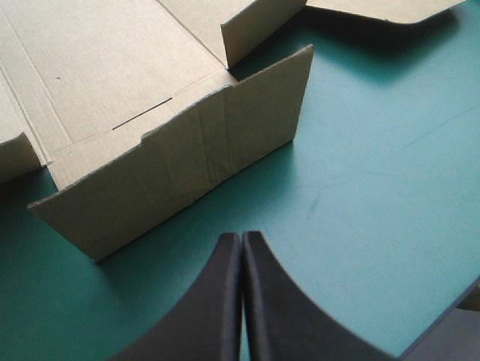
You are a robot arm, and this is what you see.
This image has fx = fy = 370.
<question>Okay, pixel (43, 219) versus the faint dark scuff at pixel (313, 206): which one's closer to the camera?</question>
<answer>That would be pixel (43, 219).</answer>
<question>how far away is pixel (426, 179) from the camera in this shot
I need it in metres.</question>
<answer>The depth is 0.288 metres.</answer>
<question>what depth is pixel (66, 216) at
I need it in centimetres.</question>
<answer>Approximately 20.6 centimetres.</answer>
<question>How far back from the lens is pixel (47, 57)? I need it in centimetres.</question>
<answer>Its depth is about 38.0 centimetres.</answer>
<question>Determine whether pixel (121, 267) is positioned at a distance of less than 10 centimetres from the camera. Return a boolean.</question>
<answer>false</answer>
